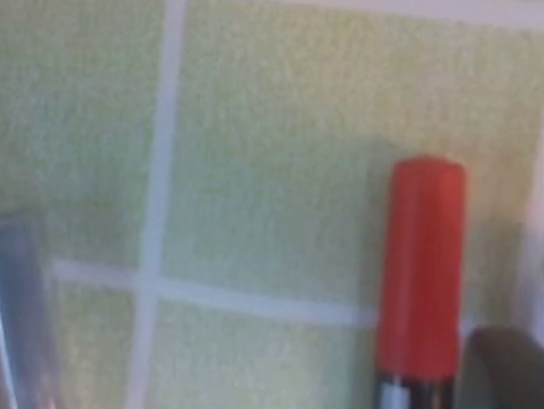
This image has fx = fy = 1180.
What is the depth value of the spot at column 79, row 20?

15.8 centimeters, roughly.

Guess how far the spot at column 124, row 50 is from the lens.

It's about 15.8 centimeters away.

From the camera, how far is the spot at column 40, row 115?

I'd say 16.0 centimeters.

